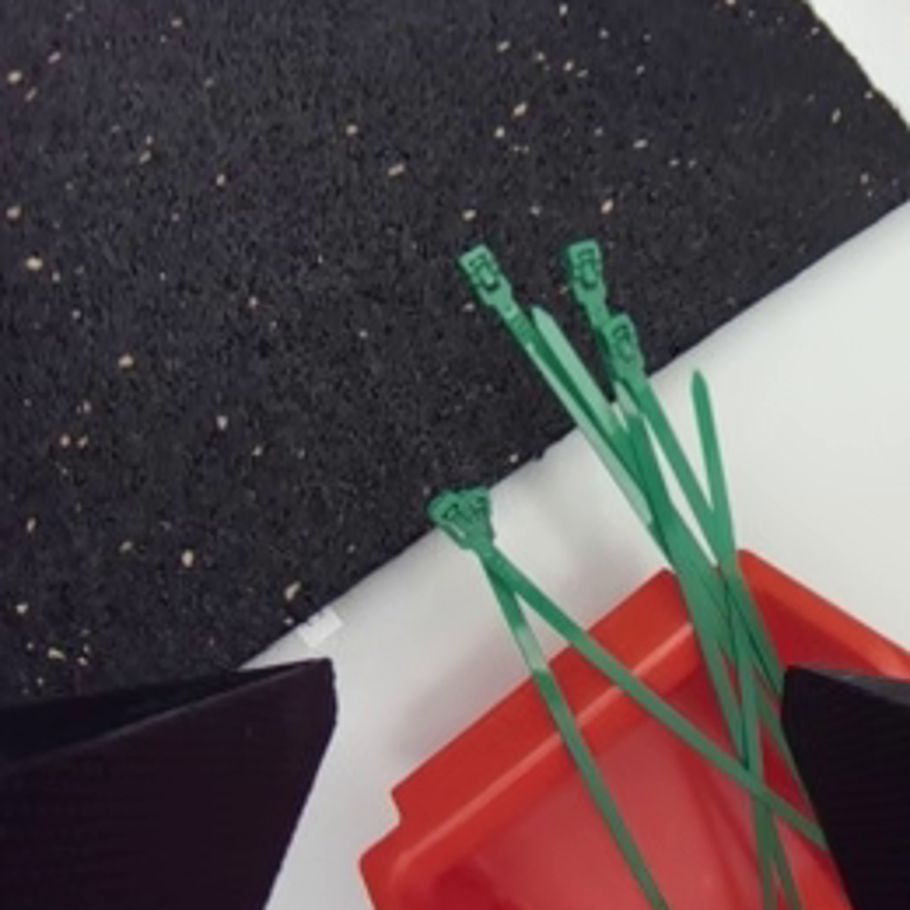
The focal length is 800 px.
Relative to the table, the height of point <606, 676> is 2.7in.
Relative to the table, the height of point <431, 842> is 2.7in.
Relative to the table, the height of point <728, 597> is 2.8in.
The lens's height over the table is 10.8in.
